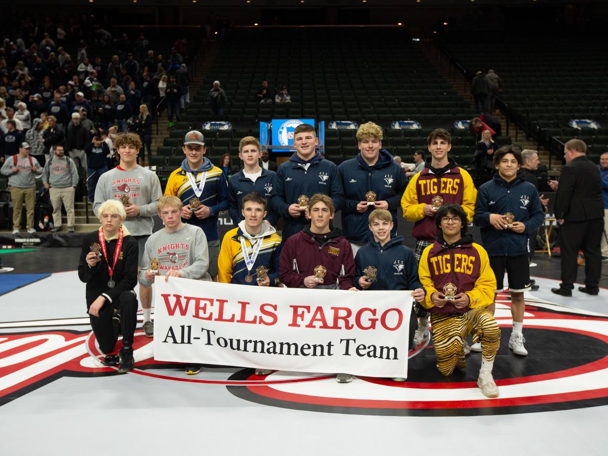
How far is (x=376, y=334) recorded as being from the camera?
4.18 m

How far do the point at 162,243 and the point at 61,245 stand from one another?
738 centimetres

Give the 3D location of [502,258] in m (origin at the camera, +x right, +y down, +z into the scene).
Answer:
(1.74, 0.27, 4.90)

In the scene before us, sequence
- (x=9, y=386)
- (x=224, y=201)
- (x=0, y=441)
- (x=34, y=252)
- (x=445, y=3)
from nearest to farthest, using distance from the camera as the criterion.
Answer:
(x=0, y=441) → (x=9, y=386) → (x=224, y=201) → (x=34, y=252) → (x=445, y=3)

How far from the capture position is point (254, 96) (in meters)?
17.8

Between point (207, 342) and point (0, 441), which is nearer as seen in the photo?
point (0, 441)

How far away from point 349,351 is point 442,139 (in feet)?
6.67

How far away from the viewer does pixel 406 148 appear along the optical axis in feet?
45.2

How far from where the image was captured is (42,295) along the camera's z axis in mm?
7041

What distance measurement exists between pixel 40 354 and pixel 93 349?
0.44 m

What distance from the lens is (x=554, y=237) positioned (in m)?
10.6

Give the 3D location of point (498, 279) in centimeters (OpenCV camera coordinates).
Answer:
(174, 46, 498)

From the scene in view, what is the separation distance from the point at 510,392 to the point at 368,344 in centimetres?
107

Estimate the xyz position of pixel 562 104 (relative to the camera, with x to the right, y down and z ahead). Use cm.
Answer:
(808, -386, 1742)

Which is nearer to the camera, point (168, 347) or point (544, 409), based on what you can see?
point (544, 409)

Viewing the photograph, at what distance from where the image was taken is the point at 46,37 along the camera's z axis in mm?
19936

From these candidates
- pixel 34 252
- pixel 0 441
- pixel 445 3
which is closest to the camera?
pixel 0 441

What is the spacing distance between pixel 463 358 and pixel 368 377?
2.62 ft

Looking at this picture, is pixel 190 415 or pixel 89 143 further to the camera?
pixel 89 143

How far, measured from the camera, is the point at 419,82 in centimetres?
1976

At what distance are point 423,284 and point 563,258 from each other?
11.6 feet

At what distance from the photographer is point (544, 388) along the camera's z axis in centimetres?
409

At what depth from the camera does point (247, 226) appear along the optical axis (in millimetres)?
4632
